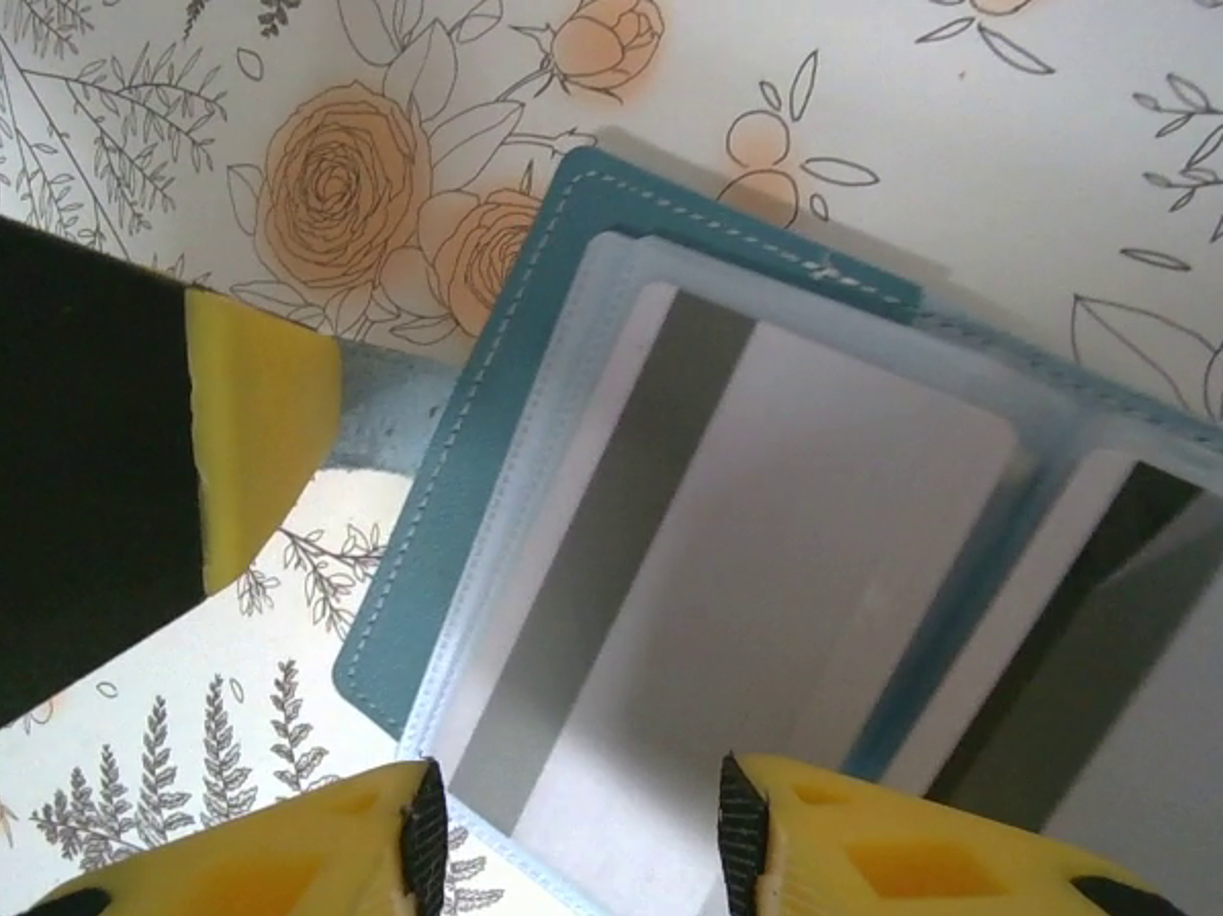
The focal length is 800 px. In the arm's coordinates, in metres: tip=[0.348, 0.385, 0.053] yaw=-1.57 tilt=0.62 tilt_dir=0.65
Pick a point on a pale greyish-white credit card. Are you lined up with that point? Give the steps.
Pale greyish-white credit card: at (757, 512)
Where the gripper would land if it went straight down: (646, 744)
Offset right in the picture ≈ 0.016 m
Offset up in the picture ≈ 0.032 m
Picture right, in the arm's axes = (cos(yaw), sin(yaw)) = (cos(-1.57), sin(-1.57)) = (0.001, -1.000)
Picture up, in the arm's axes = (-sin(yaw), cos(yaw)) = (1.000, 0.001)
Move = offset right × picture right + offset up × picture up = 0.016 × (0.001, -1.000) + 0.032 × (1.000, 0.001) = (0.032, -0.016) m
Target = tip + move = (0.348, 0.385) + (0.032, -0.016) = (0.380, 0.369) m
Distance to move = √(0.032² + (-0.016)²) = 0.036 m
Lined up (within 0.02 m)? 0.036 ≥ 0.02, so no
